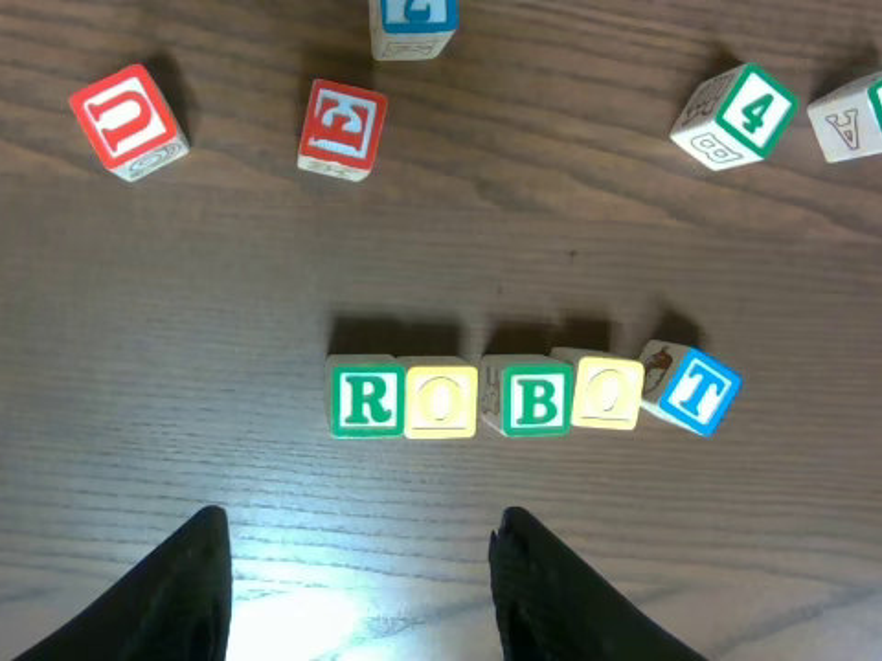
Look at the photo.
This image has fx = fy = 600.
Is my hand over to the right of the red-lettered cube @ [122, 109]?
1. No
2. Yes
2. Yes
Pretend the robot grabs the green-framed cube @ [366, 377] and brings it to the red-lettered cube @ [122, 109]. Does the gripper carry it left or right in the frame?
1. right
2. left
2. left
The green-framed cube @ [366, 377] remains still. In the picture, must the red-lettered cube @ [122, 109] travel down or up to get to it?
1. down
2. up
1. down
